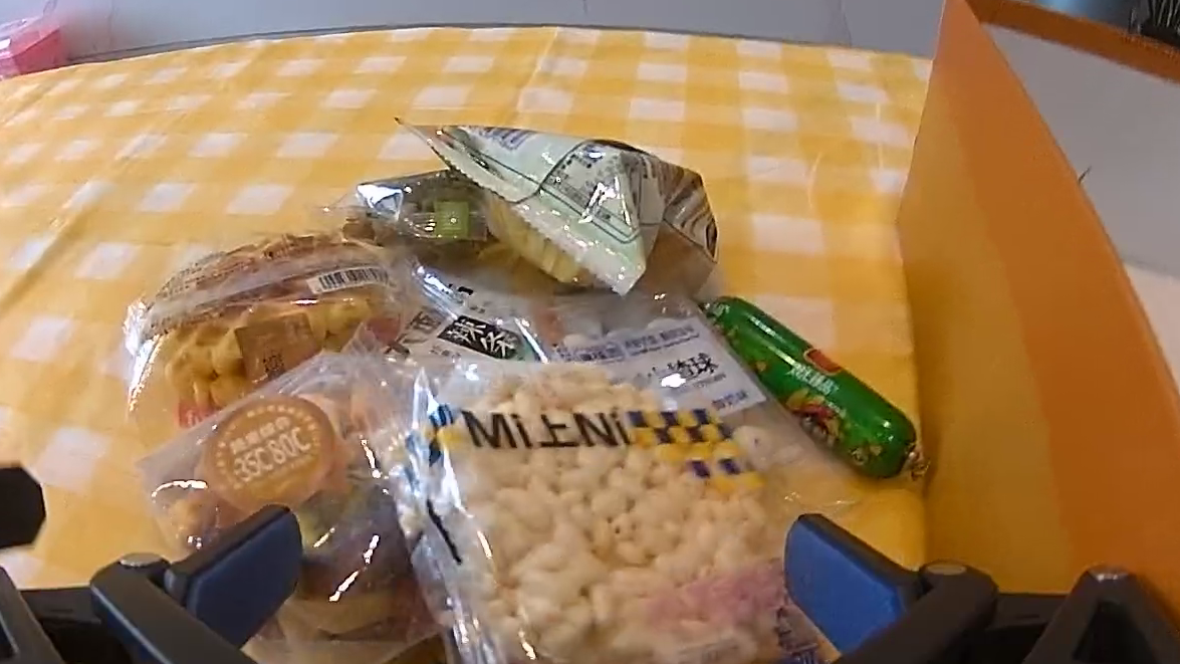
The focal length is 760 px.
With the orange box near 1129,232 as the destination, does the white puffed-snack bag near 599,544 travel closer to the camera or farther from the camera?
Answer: farther
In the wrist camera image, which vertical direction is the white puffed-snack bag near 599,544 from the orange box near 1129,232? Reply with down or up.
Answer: down
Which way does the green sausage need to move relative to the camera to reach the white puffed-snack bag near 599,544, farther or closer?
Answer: closer
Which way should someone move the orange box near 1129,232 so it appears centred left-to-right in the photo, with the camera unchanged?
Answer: left
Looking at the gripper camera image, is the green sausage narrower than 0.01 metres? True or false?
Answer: false
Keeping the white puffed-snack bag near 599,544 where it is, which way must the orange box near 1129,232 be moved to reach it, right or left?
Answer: left
